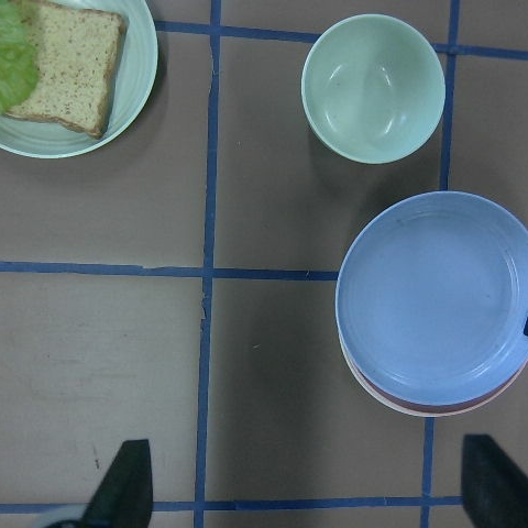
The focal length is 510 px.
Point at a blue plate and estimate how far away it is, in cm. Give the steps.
Location: (442, 277)
Edge pixels: (405, 400), (475, 196)
Apparent span = √((475 − 405)² + (400 − 196)²) = 216 px
Actual span ≈ 21.4 cm
Depth = focal length × actual span / apparent span = 510 × 21.4 / 216 = 50.5 cm
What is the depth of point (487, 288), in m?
0.532
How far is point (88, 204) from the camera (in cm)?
50.4
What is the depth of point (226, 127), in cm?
51.4
